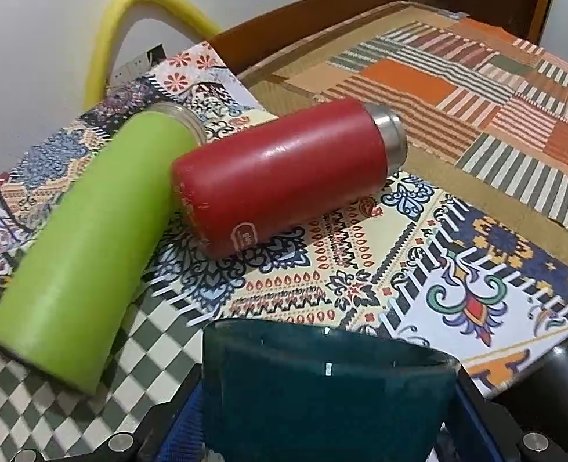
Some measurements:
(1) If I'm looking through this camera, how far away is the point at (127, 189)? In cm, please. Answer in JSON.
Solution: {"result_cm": 17.3}
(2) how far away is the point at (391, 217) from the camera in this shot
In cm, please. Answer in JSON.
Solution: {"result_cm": 20.7}
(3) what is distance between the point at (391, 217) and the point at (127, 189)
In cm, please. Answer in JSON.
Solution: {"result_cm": 14.9}
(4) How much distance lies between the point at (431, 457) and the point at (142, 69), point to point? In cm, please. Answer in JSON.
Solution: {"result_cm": 133.8}
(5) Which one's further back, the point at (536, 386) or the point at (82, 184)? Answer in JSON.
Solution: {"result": "point at (82, 184)"}
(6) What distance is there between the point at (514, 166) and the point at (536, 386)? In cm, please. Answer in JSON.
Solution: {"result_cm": 50.6}
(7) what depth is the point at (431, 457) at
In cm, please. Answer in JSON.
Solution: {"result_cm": 12.1}
